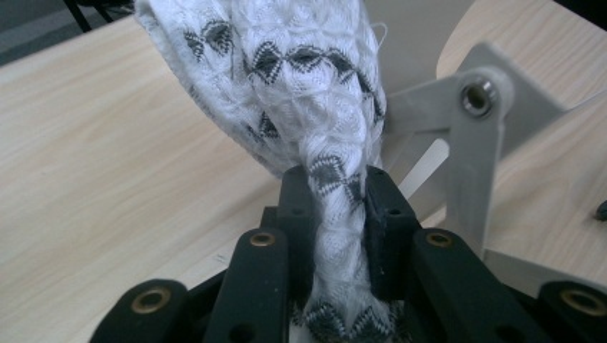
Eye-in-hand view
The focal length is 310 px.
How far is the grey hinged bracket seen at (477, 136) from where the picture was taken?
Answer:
About 0.079 m
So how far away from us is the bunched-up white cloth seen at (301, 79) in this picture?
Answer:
About 0.086 m
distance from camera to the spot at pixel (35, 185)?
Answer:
About 0.214 m
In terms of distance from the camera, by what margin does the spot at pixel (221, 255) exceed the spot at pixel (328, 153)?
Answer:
About 0.112 m
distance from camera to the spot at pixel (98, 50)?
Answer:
About 0.273 m
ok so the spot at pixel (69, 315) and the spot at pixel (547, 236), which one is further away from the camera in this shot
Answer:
The spot at pixel (547, 236)
